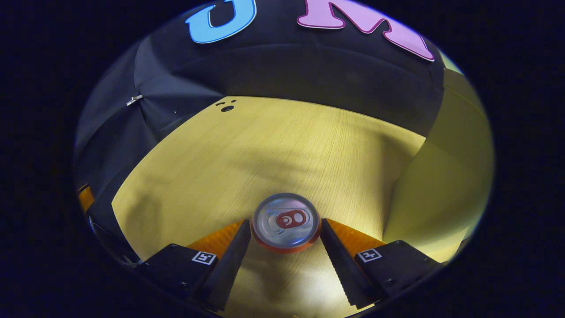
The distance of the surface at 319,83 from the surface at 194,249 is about 496 millimetres.
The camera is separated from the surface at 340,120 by 387 millimetres.
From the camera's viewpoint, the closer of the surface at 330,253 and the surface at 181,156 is the surface at 330,253.
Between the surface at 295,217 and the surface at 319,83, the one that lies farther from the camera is the surface at 319,83.
